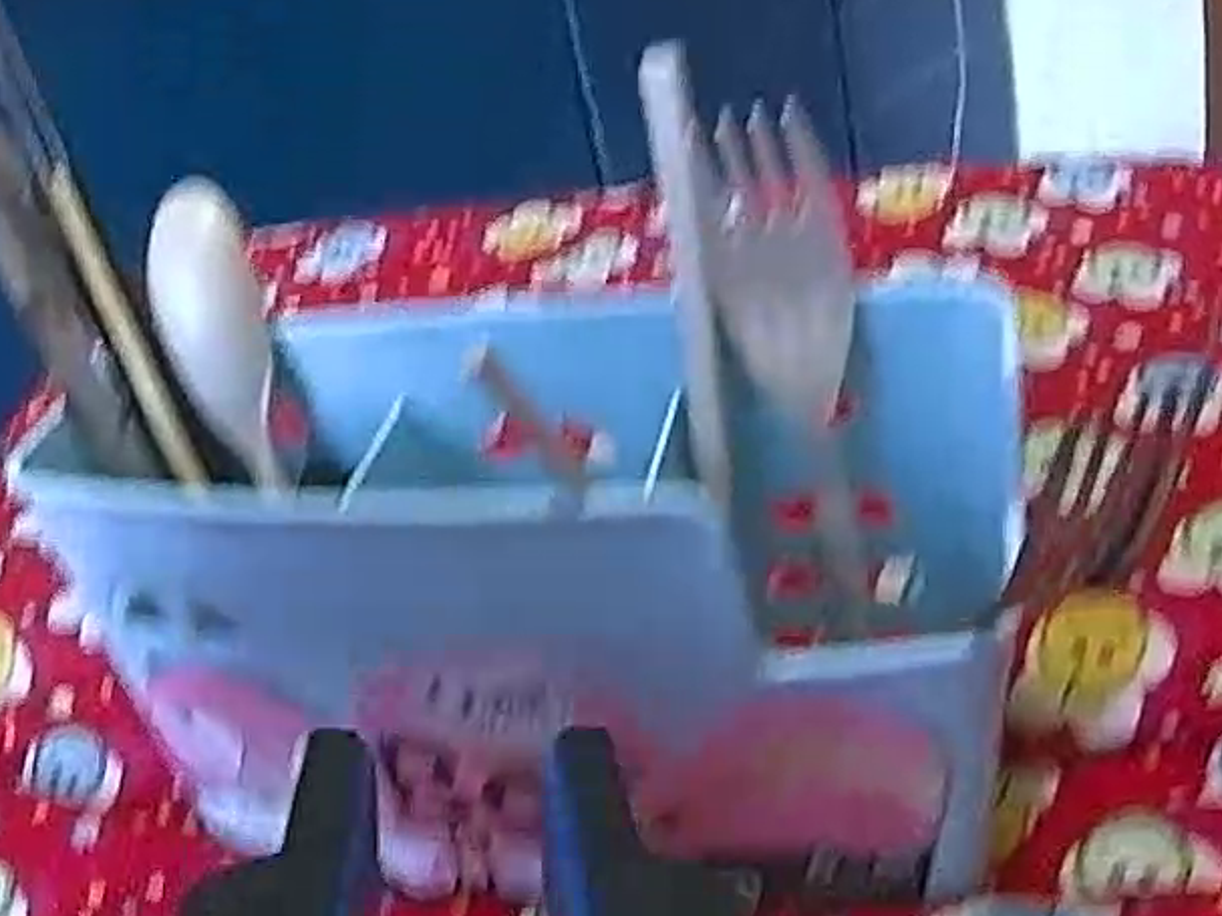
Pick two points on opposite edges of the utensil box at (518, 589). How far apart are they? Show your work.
Actual size ≈ 12.4 cm
Opposite edges: (511, 300), (527, 895)
Apparent size = sqrt((527 - 511)^2 + (895 - 300)^2) = 595 px
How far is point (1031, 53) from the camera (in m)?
1.458
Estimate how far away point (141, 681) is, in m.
0.261
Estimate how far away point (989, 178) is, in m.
0.453
